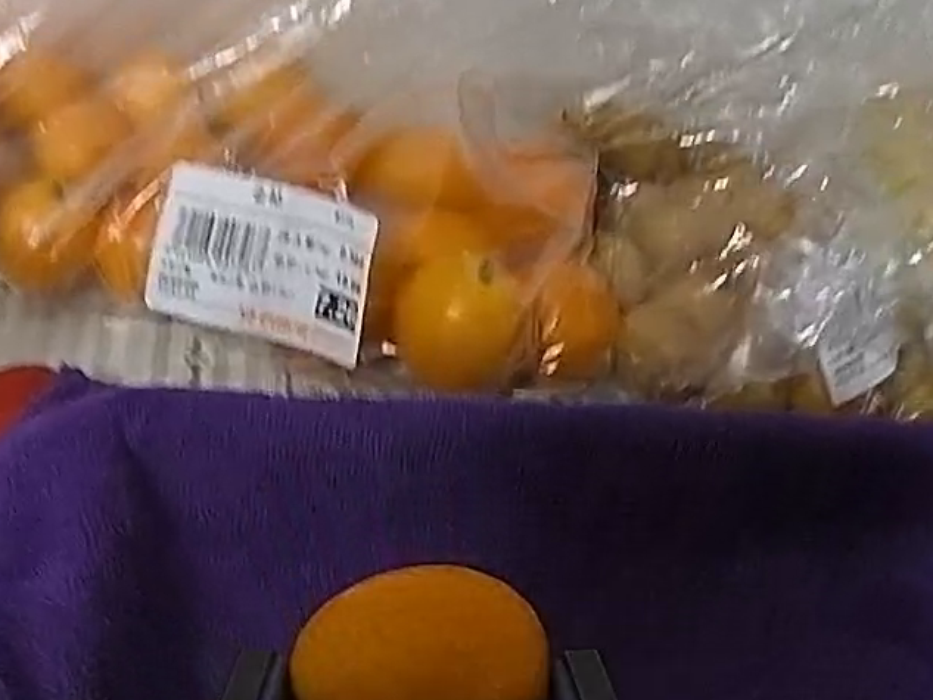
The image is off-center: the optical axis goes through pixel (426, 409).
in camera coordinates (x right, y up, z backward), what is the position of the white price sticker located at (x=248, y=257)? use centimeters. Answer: [-3.9, 4.4, -20.6]
